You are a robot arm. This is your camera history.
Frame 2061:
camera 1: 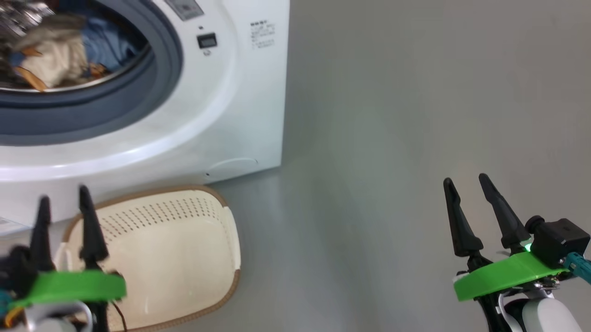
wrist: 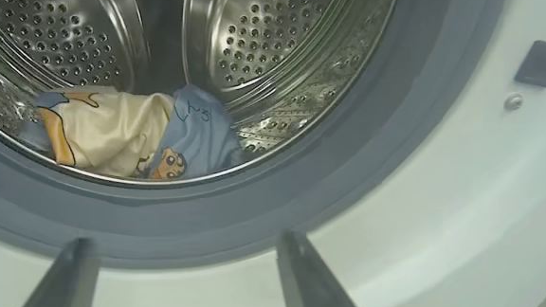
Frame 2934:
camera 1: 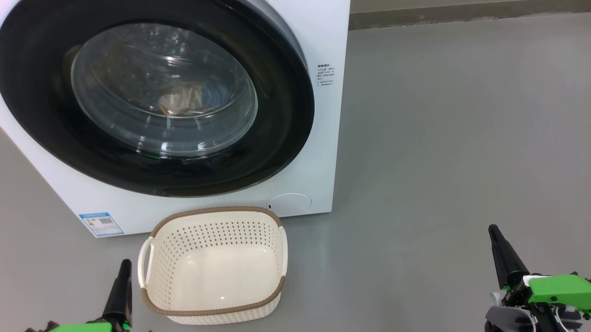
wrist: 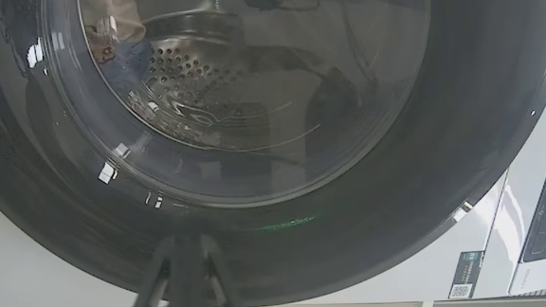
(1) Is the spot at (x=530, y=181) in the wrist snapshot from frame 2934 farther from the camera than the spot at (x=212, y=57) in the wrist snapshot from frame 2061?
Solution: nope
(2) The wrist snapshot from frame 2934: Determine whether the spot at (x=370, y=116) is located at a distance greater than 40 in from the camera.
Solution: nope
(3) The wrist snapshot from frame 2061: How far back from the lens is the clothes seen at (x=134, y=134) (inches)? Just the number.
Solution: 13.7
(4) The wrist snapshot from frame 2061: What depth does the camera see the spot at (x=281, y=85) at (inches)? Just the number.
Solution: 24.8
